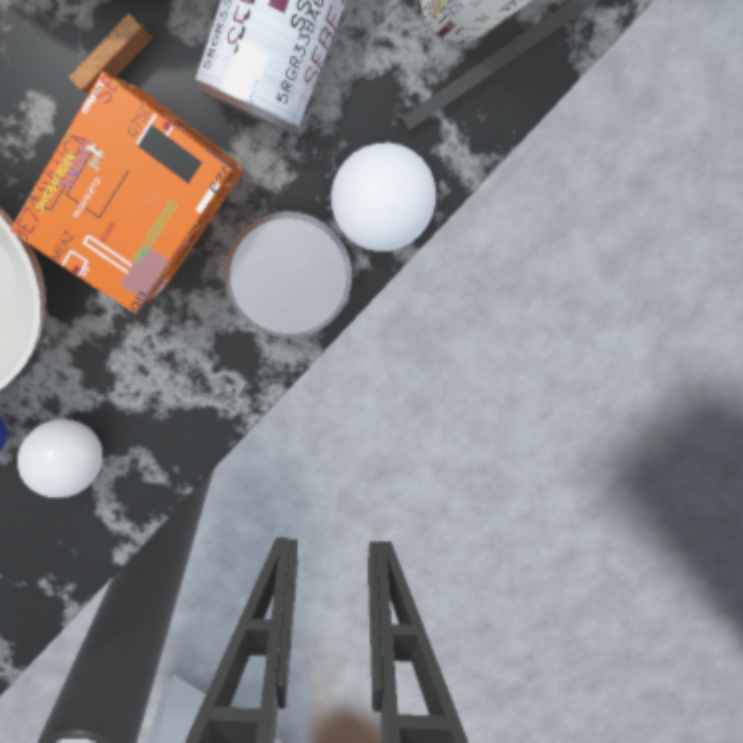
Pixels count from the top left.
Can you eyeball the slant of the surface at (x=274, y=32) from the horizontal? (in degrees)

8

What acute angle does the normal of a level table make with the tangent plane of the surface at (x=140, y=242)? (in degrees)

90

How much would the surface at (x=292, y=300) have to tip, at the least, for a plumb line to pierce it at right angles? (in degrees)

0

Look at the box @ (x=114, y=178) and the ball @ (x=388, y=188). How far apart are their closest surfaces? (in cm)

6

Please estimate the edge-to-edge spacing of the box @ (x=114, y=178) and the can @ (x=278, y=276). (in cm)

2

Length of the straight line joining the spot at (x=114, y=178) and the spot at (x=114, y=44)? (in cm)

9

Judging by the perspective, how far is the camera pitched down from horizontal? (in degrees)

69

